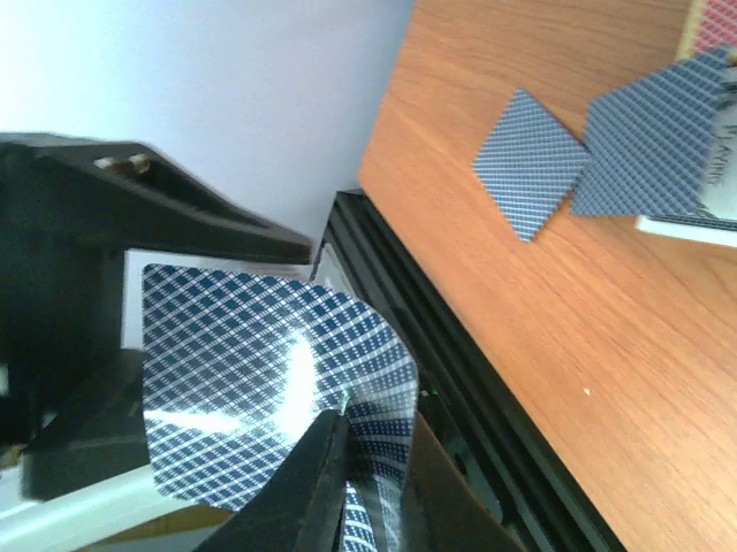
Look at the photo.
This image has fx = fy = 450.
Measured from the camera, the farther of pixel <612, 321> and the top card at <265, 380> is pixel <612, 321>.
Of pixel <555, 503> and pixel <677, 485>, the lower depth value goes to pixel <677, 485>.
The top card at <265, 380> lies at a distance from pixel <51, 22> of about 0.441 meters.
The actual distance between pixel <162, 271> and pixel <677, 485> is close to 0.216 meters.
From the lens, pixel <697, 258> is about 0.188 meters away.
